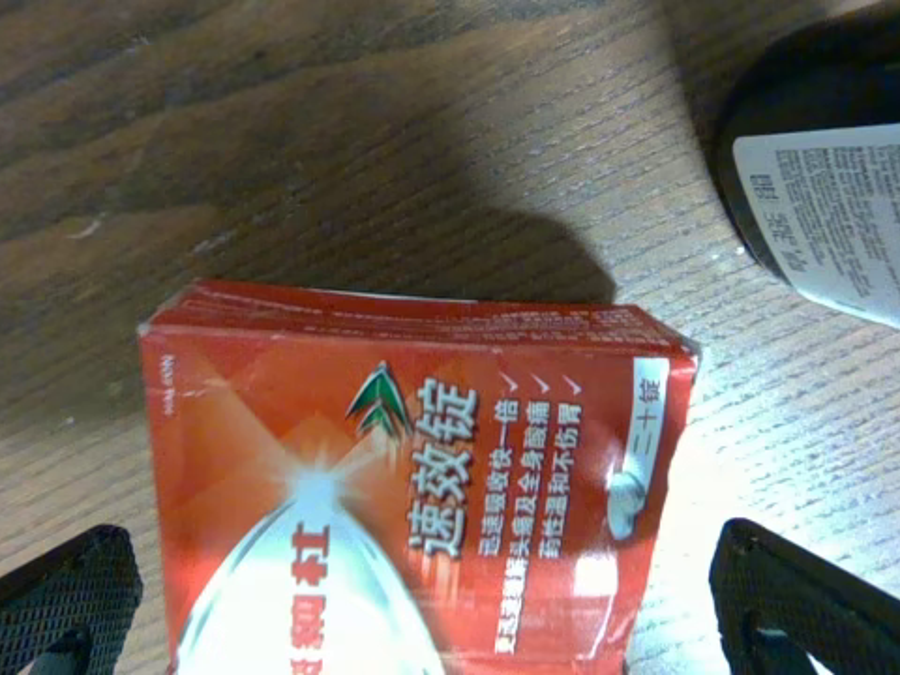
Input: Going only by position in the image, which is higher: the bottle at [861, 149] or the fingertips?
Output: the bottle at [861, 149]
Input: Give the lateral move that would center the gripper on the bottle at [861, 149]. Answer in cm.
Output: 6.1 centimeters to the right
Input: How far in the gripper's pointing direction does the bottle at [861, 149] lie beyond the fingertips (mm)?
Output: 12 millimeters
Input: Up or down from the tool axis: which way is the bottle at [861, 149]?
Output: up
